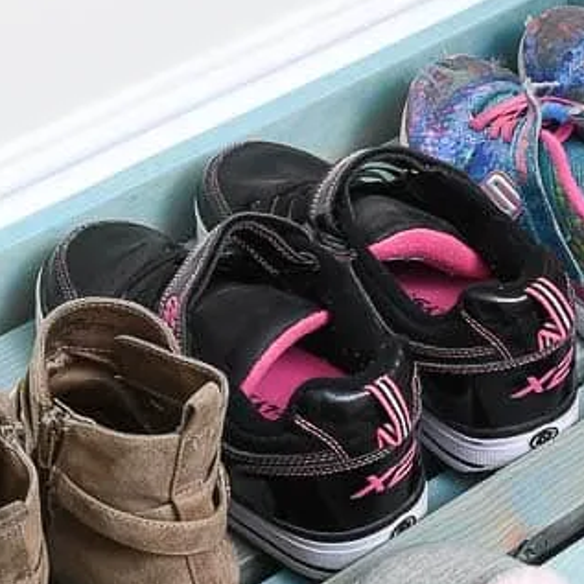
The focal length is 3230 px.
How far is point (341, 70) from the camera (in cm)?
153.2
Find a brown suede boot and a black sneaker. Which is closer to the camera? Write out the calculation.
Brown suede boot: pixel (131, 485), depth ≈ 119.9 cm
Black sneaker: pixel (277, 378), depth ≈ 133.4 cm
Compare the depths: 119.9 < 133.4
Closer: brown suede boot
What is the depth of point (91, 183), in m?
1.471
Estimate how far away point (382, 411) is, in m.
1.282
